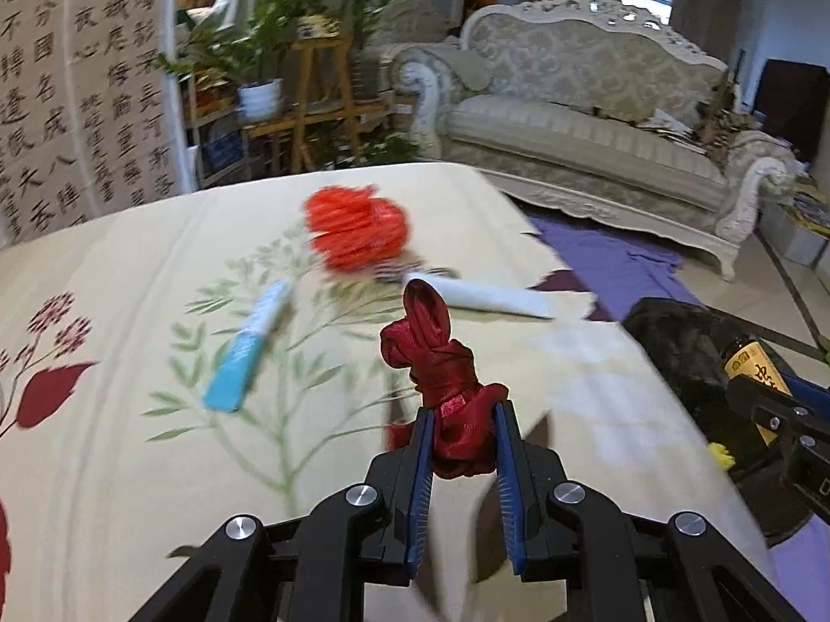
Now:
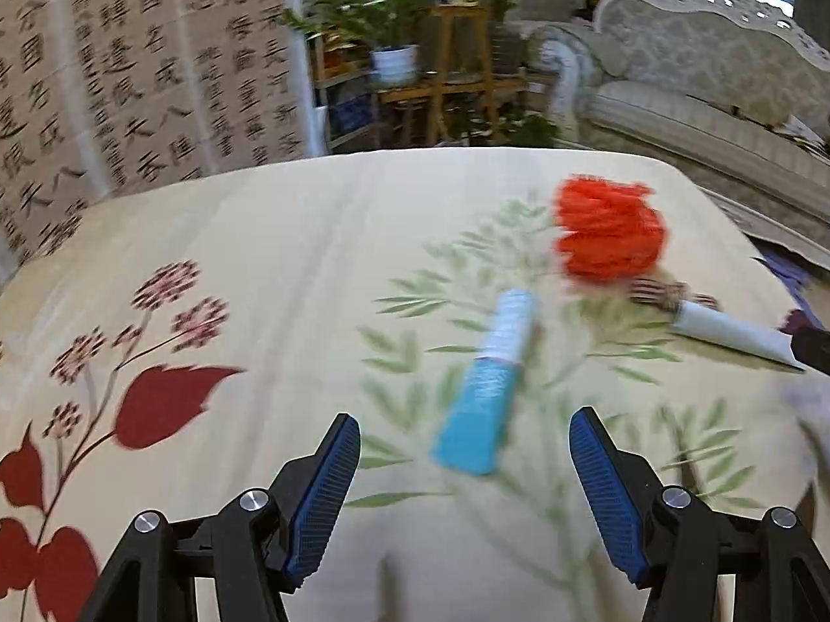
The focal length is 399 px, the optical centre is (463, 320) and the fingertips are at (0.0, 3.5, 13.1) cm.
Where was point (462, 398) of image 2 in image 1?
[223, 361]
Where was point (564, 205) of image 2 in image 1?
[311, 211]
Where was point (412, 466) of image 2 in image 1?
[190, 410]
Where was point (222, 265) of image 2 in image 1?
[89, 293]
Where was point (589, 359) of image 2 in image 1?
[326, 327]
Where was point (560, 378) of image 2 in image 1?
[299, 342]
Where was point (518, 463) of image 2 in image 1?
[258, 403]
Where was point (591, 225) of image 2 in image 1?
[327, 225]
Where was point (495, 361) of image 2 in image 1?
[248, 334]
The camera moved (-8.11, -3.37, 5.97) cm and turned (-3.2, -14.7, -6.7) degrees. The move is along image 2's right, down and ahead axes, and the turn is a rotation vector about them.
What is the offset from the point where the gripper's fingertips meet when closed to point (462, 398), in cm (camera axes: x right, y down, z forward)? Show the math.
In image 1: (223, 361)
Lens distortion: too large to triangulate
Depth by eye ~ 16.2 cm
Right of the camera = (x - centre x) * depth / focal length = (462 - 463) * 16.2 / 399 = 0.0 cm
Down from the camera = (y - centre y) * depth / focal length = (398 - 320) * 16.2 / 399 = 3.2 cm
Offset = (right, down, depth) - fingertips = (0.0, 3.2, 16.2) - (0.0, 3.5, 13.1) = (0.0, -0.3, 3.1) cm
Between the fingers? no
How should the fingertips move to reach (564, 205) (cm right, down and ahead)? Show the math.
In image 1: (311, 211)
Lens distortion: too large to triangulate
Depth by eye ~ 19.4 cm
Right of the camera ~ 5.2 cm
Down from the camera ~ -5.9 cm
Offset = (right, down, depth) - fingertips = (5.2, -5.9, 19.4) - (0.0, 3.5, 13.1) = (5.2, -9.4, 6.3) cm
Between the fingers? no
